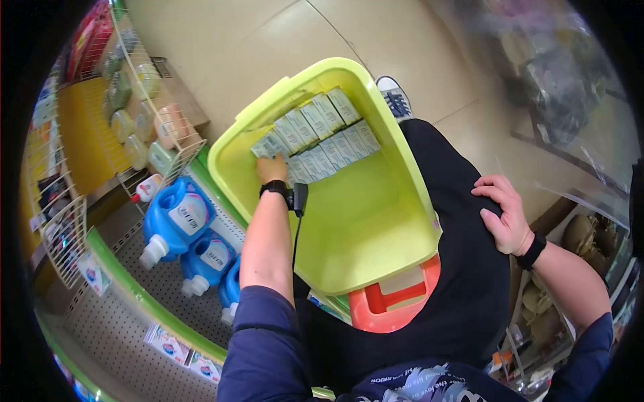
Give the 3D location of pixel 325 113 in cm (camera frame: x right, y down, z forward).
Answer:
(-1.8, -23.1, 45.6)

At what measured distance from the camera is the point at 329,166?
587mm

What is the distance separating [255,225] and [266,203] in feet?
0.17

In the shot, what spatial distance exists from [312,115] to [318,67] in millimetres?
179

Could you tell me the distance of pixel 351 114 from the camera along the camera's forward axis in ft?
1.49

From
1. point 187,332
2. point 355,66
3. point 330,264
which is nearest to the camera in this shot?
point 355,66

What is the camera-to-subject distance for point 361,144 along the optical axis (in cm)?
55.2

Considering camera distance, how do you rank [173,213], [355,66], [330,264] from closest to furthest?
1. [355,66]
2. [173,213]
3. [330,264]

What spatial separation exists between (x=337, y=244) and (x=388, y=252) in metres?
0.18

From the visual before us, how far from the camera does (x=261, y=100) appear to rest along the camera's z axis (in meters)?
0.32

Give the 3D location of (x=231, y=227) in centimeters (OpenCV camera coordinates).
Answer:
(-33.8, 5.5, 62.3)

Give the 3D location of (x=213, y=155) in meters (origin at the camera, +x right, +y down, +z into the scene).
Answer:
(-0.250, -0.115, 0.366)

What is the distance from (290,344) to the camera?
0.20 meters

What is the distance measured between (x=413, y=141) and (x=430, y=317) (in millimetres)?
388

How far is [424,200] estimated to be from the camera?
0.40 meters

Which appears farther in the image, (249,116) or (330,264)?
(330,264)

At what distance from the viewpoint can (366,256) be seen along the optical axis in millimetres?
580

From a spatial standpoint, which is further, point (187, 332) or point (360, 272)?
point (360, 272)

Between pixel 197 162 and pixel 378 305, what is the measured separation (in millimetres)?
890

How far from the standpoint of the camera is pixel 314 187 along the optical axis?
74.3 centimetres

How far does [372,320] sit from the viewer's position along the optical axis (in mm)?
476

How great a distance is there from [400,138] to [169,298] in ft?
2.96

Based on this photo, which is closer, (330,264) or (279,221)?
(279,221)
